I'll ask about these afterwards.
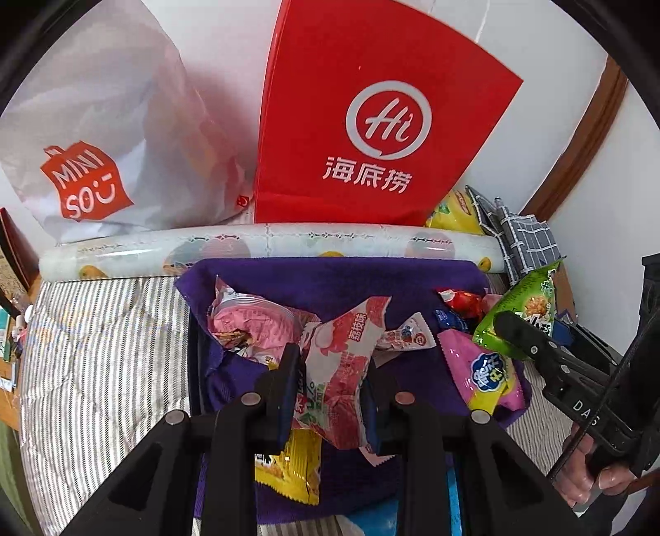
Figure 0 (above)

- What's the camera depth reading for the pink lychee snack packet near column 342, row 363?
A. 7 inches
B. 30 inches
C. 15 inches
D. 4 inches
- D.
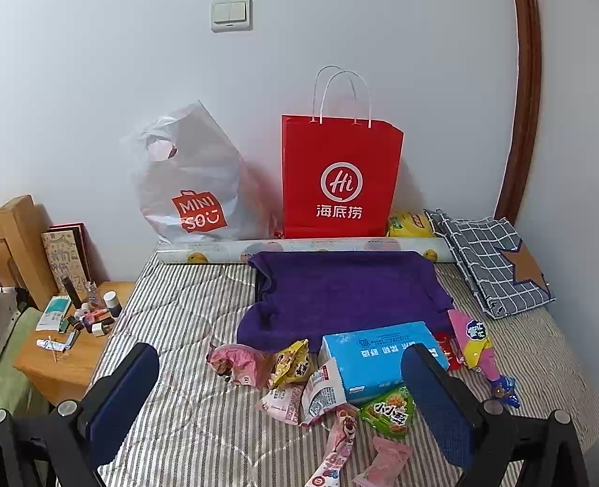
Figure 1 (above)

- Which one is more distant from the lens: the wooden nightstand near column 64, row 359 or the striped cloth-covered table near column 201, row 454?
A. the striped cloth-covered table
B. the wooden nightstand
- B.
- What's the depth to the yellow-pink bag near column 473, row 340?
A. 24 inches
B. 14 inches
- B.
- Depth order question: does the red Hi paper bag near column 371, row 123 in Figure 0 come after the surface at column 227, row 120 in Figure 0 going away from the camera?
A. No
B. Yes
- A.
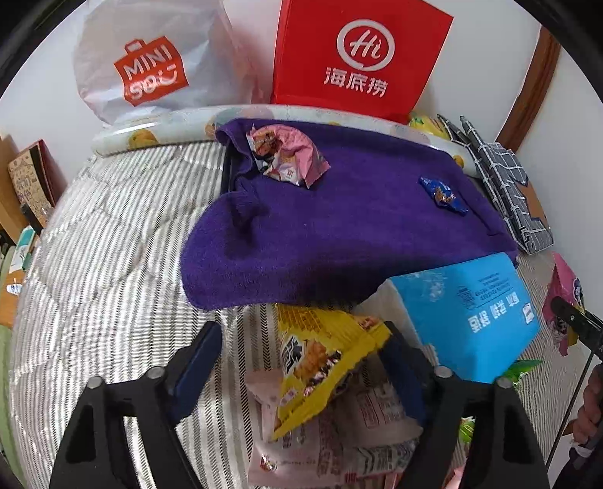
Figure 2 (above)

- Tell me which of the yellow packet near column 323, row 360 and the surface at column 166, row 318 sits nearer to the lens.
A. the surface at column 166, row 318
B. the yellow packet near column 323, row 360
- B.
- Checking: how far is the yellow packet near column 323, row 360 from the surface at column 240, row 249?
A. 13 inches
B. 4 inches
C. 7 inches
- B.
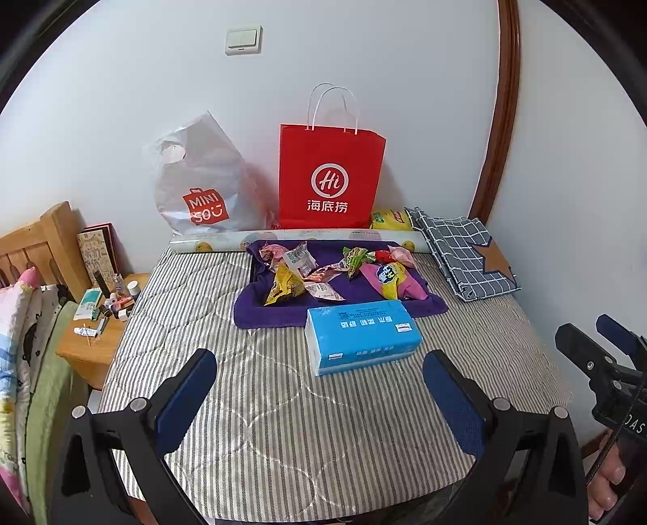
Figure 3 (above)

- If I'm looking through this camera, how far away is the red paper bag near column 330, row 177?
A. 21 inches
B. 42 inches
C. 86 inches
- A.
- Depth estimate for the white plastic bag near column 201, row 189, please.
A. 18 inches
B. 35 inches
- A.
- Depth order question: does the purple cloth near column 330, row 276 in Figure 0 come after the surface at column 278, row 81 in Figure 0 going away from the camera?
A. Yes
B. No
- A.
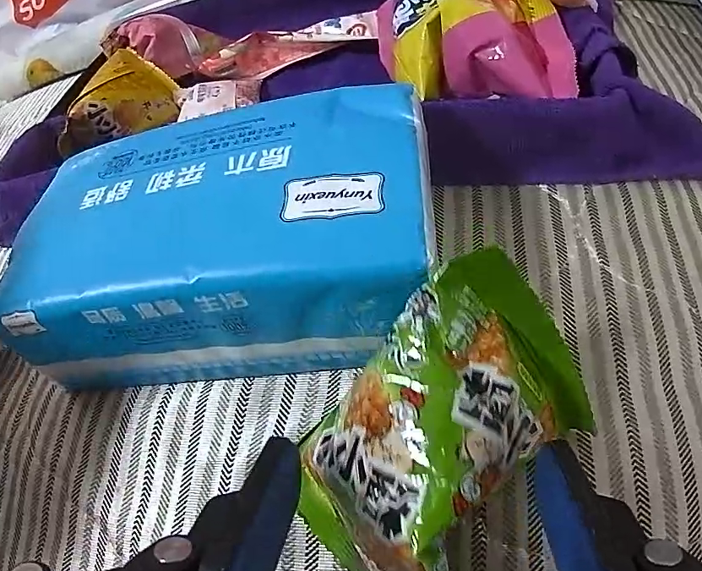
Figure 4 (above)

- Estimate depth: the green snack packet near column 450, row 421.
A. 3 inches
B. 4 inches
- B.
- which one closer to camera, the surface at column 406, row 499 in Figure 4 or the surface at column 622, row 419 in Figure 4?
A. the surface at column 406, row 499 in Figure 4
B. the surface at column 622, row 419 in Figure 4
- A.
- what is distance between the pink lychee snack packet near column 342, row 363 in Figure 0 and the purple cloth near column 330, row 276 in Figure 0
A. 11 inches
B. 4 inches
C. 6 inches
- C.
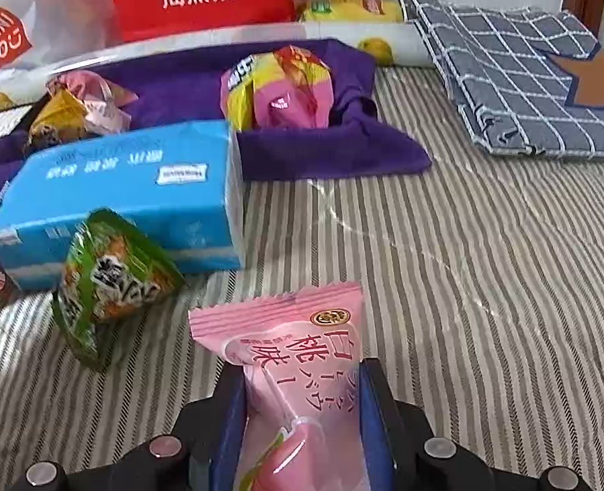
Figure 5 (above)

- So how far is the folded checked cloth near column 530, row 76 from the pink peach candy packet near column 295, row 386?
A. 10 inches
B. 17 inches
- B.
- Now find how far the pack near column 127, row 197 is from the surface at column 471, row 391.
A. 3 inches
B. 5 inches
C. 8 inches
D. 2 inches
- C.
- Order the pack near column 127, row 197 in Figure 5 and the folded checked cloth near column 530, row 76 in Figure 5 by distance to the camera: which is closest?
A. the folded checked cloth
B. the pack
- B.
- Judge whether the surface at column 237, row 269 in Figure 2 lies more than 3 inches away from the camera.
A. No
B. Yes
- B.
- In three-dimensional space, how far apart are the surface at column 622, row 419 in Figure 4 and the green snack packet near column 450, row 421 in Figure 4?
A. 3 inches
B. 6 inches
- A.
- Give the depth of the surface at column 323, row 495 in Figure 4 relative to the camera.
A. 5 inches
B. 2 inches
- A.
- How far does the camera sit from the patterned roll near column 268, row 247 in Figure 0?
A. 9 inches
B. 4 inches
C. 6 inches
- A.
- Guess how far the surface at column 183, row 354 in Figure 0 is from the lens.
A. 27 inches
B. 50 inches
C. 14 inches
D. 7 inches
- D.
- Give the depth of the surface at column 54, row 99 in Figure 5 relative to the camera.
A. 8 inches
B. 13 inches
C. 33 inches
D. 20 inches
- B.
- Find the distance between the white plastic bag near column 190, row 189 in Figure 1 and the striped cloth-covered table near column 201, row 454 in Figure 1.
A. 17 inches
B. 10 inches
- A.
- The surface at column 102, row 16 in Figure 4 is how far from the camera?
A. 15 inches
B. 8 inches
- A.
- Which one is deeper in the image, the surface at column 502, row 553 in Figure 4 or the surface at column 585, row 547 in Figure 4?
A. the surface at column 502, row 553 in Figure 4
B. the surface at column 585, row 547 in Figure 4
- A.
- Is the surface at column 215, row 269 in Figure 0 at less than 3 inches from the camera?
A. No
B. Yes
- A.
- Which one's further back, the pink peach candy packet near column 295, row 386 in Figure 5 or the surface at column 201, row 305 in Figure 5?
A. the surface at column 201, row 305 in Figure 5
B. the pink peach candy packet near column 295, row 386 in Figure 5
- A.
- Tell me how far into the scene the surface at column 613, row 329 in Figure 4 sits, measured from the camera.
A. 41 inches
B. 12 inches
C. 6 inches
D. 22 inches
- C.
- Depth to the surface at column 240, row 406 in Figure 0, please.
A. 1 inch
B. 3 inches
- B.
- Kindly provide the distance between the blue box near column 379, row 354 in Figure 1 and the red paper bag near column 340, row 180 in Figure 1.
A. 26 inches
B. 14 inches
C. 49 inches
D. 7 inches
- B.
